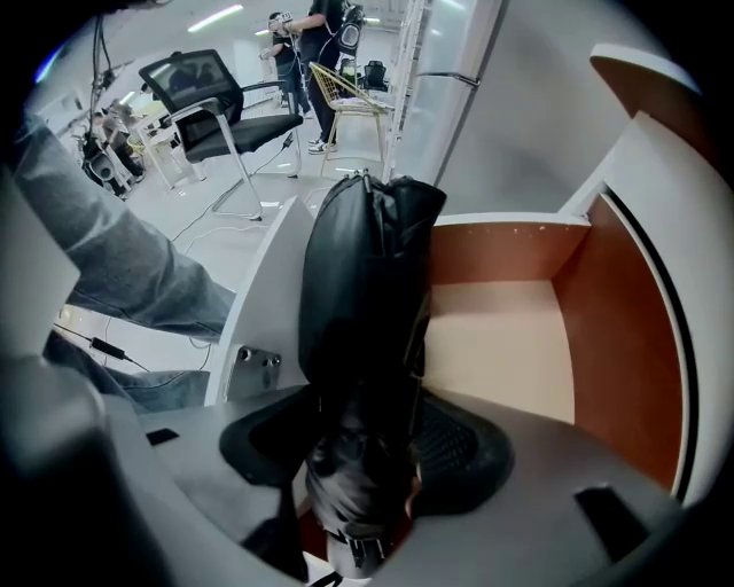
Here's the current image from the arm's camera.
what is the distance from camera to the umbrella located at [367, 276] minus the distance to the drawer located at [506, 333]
-8.6 cm

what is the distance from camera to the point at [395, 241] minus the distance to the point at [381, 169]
-111.6 cm

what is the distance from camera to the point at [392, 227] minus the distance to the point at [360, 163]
-112.3 cm

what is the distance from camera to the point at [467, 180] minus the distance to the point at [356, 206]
30.4 cm

